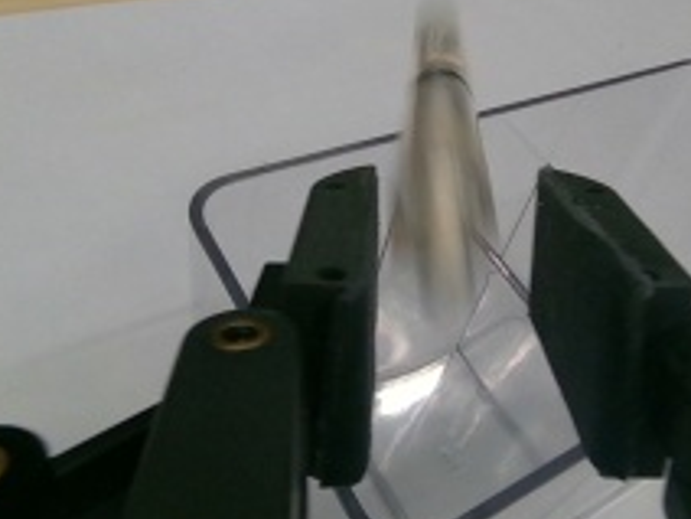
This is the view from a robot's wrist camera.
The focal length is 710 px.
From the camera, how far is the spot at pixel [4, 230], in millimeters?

roughly 222 millimeters

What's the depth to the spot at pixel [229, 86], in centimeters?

roughly 27.9 centimeters

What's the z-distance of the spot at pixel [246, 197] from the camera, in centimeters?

roughly 10.7 centimeters

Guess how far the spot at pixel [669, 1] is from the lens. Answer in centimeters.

roughly 38.8 centimeters

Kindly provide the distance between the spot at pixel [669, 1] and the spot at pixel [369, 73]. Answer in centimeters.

roughly 21.0 centimeters

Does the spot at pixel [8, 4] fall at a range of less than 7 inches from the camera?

no

